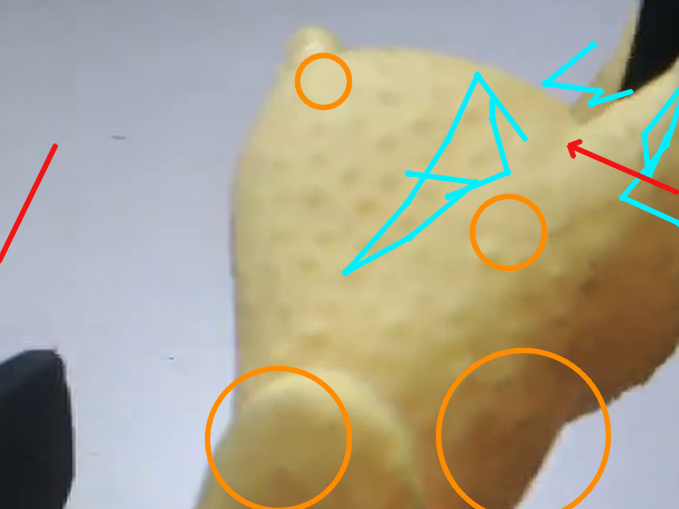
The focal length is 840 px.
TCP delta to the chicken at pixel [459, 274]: right: 5 mm, up: 29 mm and back: 6 mm
